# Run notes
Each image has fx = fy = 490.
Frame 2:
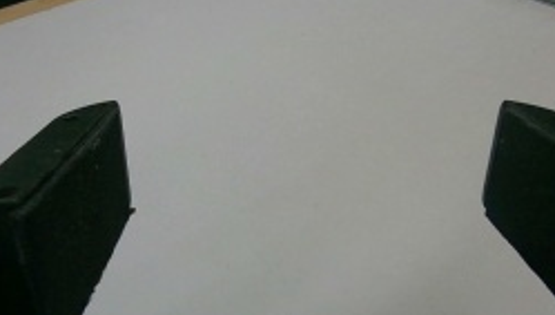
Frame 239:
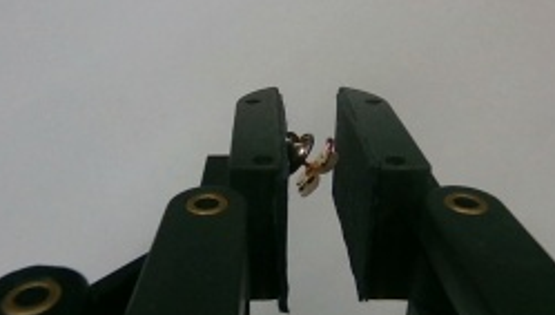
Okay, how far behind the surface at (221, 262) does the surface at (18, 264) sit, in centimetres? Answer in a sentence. Depth-wise, the surface at (18, 264) exceeds the surface at (221, 262) by 12.8 cm.
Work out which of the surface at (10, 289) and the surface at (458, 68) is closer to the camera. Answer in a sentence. Between the surface at (10, 289) and the surface at (458, 68), the one closer to the camera is the surface at (10, 289).
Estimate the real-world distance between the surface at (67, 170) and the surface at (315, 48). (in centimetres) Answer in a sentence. The surface at (67, 170) and the surface at (315, 48) are 12.7 cm apart.
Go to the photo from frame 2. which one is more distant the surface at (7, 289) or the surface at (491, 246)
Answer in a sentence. Depth comparison of the surface at (7, 289) and the surface at (491, 246): the farther is the surface at (491, 246).
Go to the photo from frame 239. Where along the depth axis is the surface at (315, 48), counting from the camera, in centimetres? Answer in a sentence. Relative to the camera, the surface at (315, 48) sits at a depth of 23.4 cm.
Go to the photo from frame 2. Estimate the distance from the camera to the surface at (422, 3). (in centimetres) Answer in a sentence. The camera is separated from the surface at (422, 3) by 39.3 cm.
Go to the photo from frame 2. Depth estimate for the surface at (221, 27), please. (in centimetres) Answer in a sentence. From where the picture was taken, the surface at (221, 27) is about 40.3 cm away.
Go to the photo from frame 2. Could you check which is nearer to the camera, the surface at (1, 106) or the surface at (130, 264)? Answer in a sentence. For the surface at (1, 106) versus the surface at (130, 264), closer to the camera is the surface at (130, 264).
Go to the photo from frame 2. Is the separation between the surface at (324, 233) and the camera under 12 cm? no
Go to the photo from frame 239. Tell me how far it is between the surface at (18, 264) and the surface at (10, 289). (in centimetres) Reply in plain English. Straight-line distance, the surface at (18, 264) to the surface at (10, 289): 14.9 cm.
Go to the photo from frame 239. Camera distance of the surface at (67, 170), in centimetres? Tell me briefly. The camera depth at the surface at (67, 170) is 21.0 cm.
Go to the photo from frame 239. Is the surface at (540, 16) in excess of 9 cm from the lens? yes
